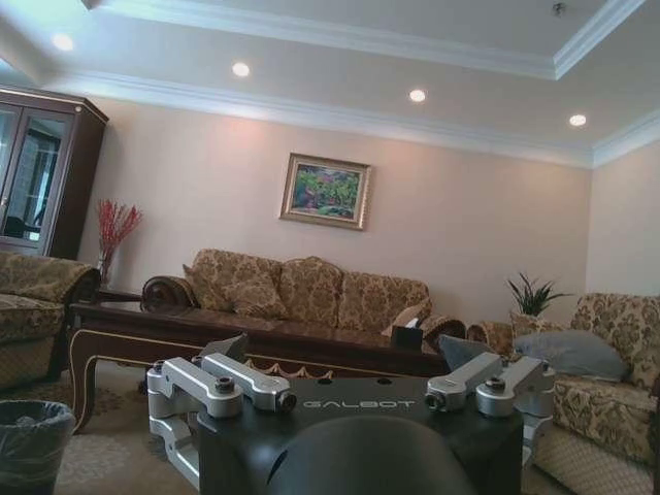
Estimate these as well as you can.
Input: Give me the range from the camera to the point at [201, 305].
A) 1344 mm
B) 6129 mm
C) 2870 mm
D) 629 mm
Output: C)
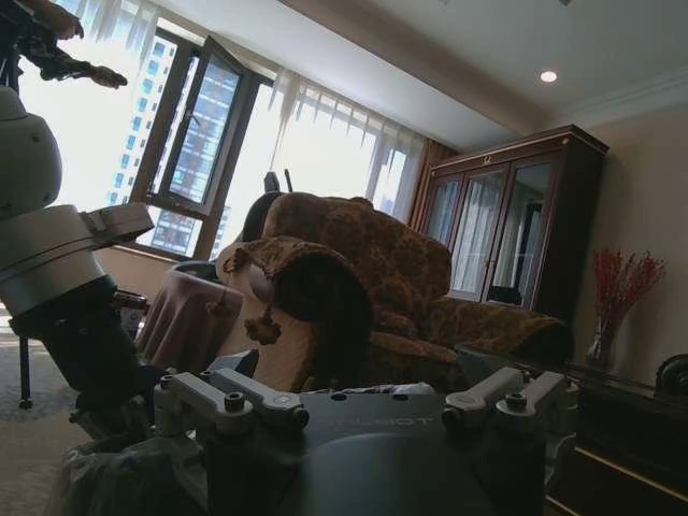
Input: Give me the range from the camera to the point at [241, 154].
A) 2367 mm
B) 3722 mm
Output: B)
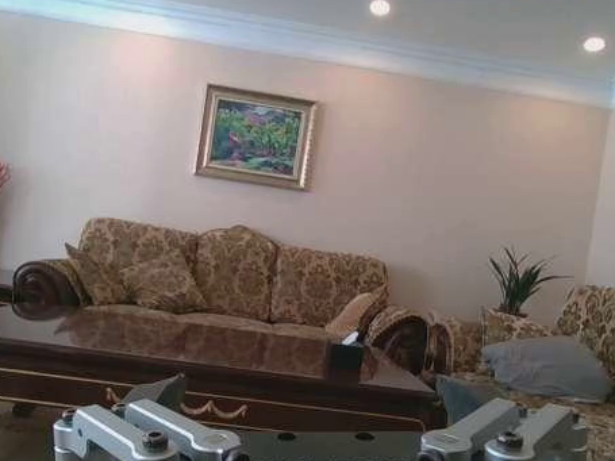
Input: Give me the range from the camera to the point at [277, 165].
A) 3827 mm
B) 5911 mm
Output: A)
